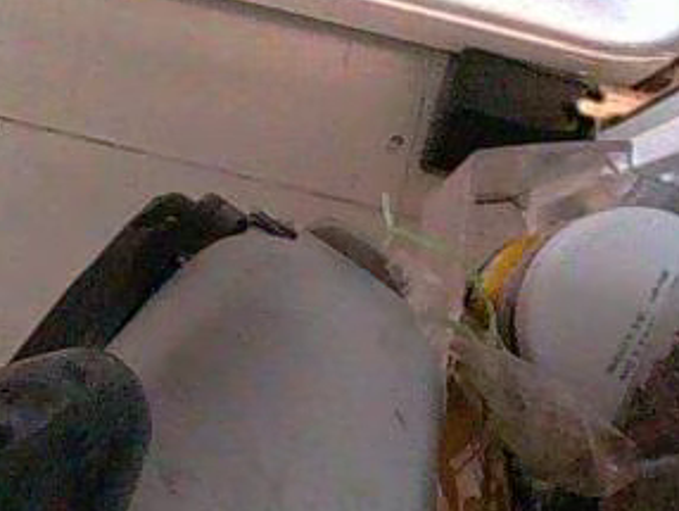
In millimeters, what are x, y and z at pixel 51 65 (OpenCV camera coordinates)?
(-151, -99, 512)

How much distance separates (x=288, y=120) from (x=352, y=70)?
4.3cm

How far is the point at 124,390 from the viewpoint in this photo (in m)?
0.10

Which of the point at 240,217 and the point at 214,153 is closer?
the point at 240,217

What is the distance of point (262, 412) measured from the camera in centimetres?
13.6

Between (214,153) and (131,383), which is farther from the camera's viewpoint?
(214,153)

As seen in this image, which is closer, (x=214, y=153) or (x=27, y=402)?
(x=27, y=402)

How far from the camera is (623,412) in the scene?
0.29 metres

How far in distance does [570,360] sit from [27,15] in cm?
35.1

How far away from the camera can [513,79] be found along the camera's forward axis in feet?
1.53

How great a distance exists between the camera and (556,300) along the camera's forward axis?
314mm

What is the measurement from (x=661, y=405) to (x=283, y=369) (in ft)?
0.52

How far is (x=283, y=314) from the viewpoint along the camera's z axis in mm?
162

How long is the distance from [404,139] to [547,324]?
229mm

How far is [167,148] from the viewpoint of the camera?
51.7 cm

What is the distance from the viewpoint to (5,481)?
7.1cm

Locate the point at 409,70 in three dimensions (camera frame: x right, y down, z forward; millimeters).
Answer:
(38, -98, 518)
